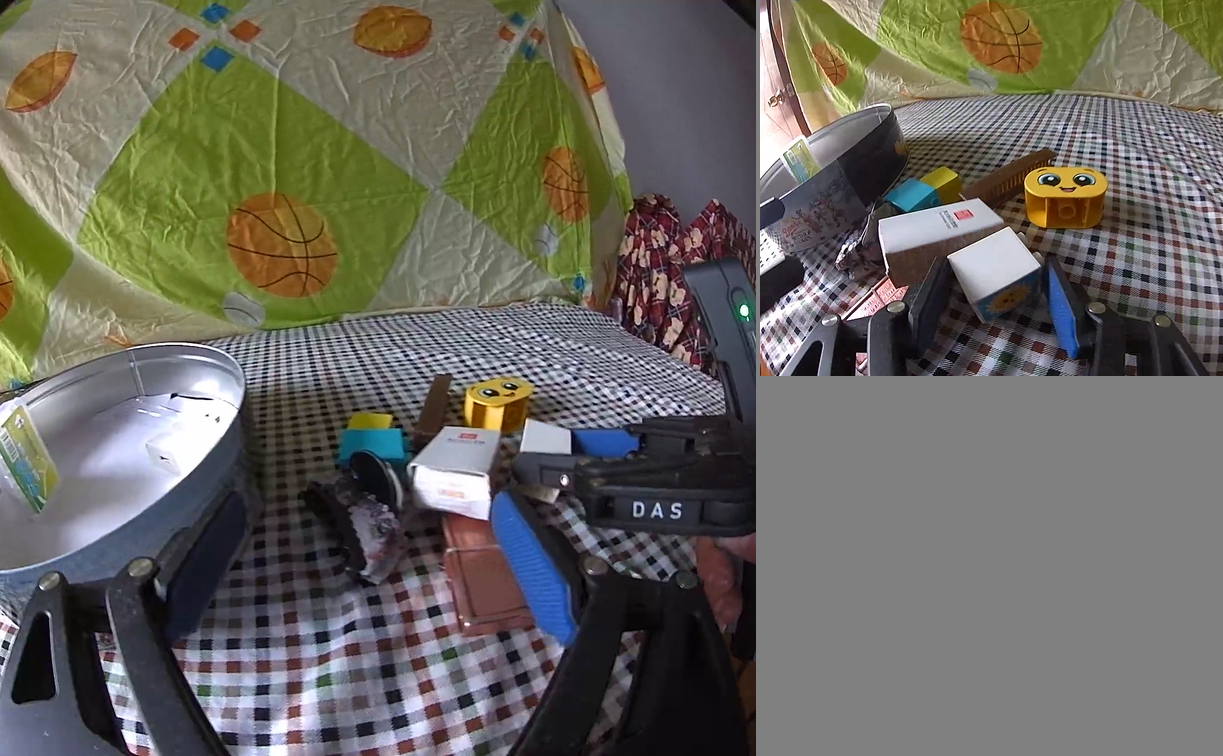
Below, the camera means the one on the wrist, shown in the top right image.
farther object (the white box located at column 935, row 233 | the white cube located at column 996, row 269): white box
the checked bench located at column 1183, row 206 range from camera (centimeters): 15.9
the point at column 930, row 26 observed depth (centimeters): 38.9
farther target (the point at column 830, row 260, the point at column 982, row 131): point at column 982, row 131
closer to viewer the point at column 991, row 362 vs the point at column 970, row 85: point at column 991, row 362
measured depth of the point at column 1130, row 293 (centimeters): 11.4
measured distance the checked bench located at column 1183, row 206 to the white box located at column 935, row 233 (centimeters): 20.7
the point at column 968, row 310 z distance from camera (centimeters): 12.7
